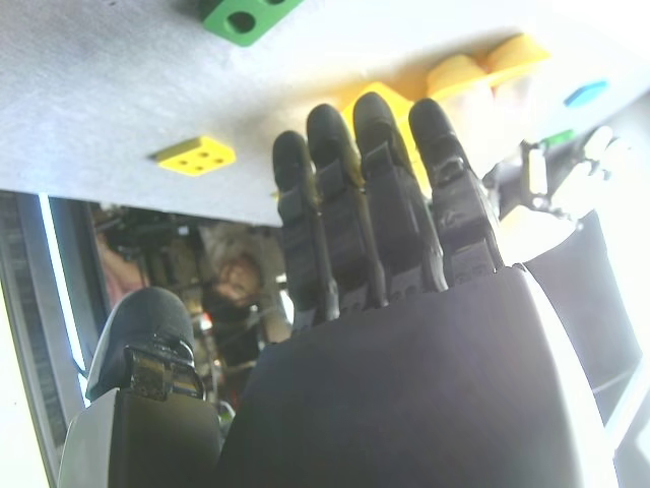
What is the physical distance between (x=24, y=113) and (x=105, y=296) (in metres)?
0.348

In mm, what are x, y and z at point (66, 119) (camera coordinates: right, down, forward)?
(-151, -75, 176)

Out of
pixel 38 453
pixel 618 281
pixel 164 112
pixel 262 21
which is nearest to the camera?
pixel 262 21

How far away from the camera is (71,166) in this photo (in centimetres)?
22.3

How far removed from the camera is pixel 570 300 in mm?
660

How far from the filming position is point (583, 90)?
342 mm

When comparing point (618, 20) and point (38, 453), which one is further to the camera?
point (38, 453)

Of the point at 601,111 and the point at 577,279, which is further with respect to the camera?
the point at 577,279

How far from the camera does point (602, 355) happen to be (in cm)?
60.3

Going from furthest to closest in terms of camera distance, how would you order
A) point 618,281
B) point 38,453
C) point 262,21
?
point 618,281, point 38,453, point 262,21

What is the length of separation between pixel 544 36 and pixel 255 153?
23.3 centimetres

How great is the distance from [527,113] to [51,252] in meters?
0.520

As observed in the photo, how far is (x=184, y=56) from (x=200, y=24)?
0.022 meters

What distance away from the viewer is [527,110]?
22.0 cm

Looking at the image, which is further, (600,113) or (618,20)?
(600,113)

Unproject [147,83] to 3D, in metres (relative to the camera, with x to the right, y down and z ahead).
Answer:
(-0.101, -0.089, 0.167)

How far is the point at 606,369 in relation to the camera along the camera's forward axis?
0.595 meters

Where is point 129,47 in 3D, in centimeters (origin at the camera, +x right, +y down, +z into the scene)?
(-9.4, -9.2, 14.2)

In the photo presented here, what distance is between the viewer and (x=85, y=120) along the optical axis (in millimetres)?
182

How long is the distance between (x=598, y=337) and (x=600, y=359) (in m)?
0.041

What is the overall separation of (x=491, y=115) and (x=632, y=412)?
1.905 ft

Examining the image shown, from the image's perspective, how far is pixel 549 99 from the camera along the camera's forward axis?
0.350m

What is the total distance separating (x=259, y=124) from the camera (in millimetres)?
241
